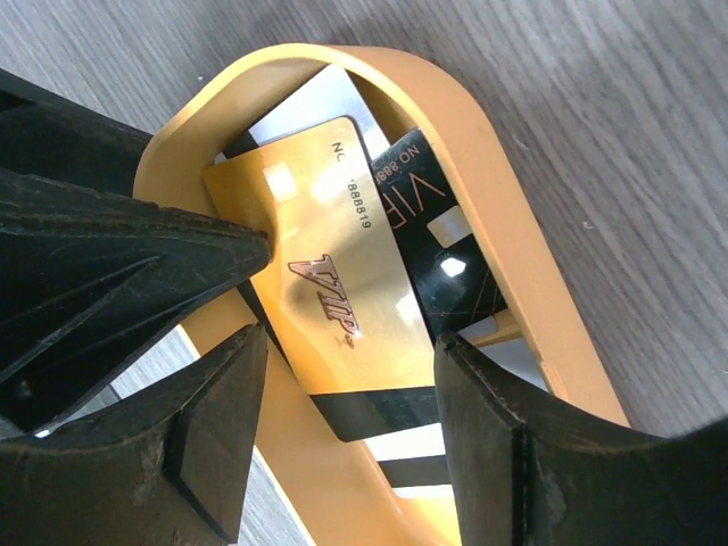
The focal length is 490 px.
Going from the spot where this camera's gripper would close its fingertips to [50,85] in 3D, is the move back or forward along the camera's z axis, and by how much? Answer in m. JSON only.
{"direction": "forward", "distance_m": 0.050}

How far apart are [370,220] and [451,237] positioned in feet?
0.076

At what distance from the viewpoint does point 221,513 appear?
10.0cm

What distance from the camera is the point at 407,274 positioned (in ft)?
0.460

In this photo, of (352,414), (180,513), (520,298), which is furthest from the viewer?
(352,414)

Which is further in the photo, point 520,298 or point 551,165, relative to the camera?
point 551,165

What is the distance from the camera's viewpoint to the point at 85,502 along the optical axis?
0.176 ft

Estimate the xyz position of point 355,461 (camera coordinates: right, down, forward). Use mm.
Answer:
(-3, 71, 185)

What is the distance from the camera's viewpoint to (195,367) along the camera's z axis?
0.352ft

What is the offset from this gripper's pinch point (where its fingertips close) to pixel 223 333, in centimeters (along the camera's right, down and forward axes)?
(-4.2, 0.0, 1.3)

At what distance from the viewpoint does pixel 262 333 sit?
0.475ft

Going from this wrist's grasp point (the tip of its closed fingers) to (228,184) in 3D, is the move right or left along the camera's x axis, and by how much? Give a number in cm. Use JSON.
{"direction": "left", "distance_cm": 3.7}

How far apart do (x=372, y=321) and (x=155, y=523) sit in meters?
0.092

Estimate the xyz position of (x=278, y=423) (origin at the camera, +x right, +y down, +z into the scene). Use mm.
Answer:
(-29, 51, 166)

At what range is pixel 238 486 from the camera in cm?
11.4

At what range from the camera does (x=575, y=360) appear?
115 mm

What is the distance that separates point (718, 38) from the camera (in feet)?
0.324

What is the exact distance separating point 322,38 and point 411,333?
8.8 centimetres

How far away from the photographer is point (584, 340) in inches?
4.88

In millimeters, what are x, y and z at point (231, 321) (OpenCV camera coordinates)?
(-45, 16, 165)

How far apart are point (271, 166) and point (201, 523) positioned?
0.095 m

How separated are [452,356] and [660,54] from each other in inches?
3.14

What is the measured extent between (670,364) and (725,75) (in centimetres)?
7.0

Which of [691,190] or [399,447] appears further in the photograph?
[399,447]

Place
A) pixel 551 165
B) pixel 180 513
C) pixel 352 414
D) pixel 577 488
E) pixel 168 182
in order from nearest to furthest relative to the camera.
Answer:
pixel 577 488
pixel 180 513
pixel 551 165
pixel 168 182
pixel 352 414

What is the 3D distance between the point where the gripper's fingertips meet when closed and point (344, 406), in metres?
0.037

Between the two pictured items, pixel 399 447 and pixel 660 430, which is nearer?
pixel 660 430
